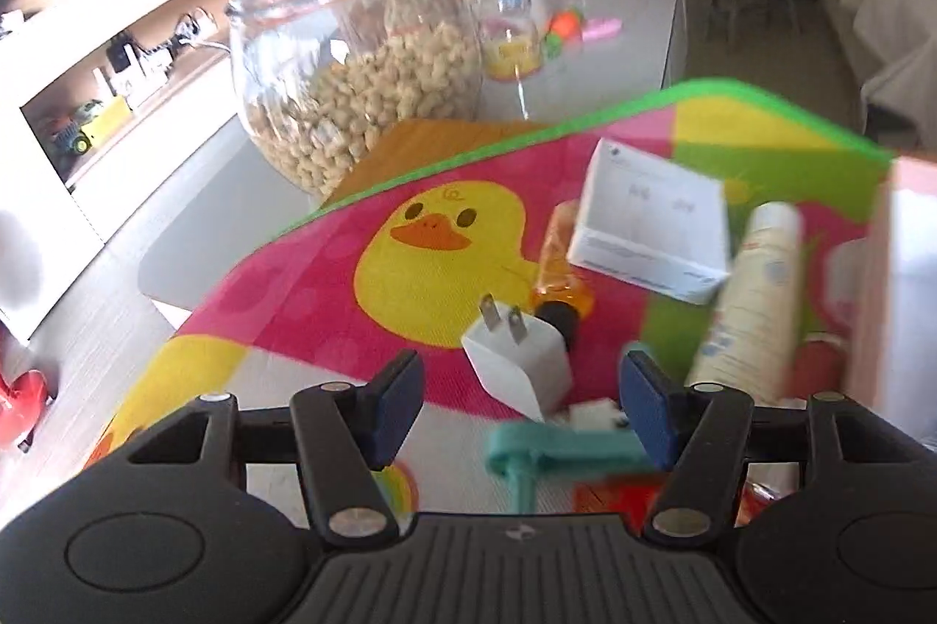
A grasp on the white box requires a jaw opening of about 73mm.
Depth-wise, of the cream tube and the orange bottle, the nearer is the cream tube.
Going straight from the cream tube located at (749, 302) to the teal clip located at (558, 453) covers 101mm.
The straight-line distance between the white box located at (650, 225) and the orange bottle located at (561, 266) is 45mm.
Along the camera's viewing axis, the white box is 239mm out.
